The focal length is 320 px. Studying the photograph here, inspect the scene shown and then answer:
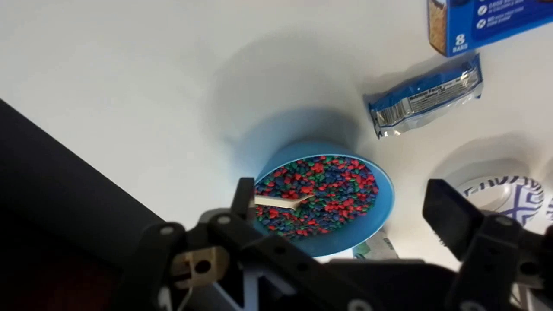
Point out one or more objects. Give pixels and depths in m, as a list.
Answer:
- wrapped bar (427,97): 0.329 m
- bowl (384,196): 0.370 m

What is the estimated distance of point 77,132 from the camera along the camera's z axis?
33.9 centimetres

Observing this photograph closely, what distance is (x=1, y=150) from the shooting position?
345mm

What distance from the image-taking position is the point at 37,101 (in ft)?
1.027

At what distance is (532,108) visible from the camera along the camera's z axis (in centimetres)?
37.4

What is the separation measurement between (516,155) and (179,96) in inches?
17.09

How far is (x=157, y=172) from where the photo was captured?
1.263 ft

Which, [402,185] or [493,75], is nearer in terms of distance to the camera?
[493,75]

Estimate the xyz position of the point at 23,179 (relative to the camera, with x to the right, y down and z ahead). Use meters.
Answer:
(-0.300, 0.026, 0.373)

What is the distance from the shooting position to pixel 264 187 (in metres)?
0.367

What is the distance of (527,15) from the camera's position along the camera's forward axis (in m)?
0.261

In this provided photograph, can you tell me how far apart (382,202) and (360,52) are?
175 millimetres

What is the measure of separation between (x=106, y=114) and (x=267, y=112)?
0.549 ft

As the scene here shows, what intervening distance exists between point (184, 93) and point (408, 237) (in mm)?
417

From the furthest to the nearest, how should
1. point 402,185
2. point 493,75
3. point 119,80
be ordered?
point 402,185, point 493,75, point 119,80

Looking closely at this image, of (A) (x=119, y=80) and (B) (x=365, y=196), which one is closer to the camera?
(A) (x=119, y=80)

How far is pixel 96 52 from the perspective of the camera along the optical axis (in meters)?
0.288

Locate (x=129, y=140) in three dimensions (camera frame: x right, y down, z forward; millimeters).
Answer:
(-165, -18, 352)
